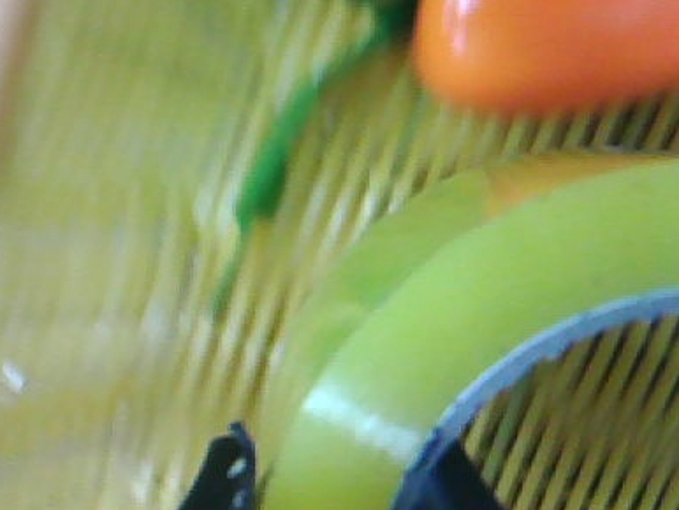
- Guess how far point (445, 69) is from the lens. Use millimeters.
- 151 mm
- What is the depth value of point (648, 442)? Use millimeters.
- 200 mm
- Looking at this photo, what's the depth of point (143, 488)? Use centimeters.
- 18.9 cm
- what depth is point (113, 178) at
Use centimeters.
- 17.0 cm
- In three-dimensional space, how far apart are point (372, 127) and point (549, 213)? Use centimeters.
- 10.3 cm
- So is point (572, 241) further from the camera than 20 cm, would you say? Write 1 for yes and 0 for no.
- 0
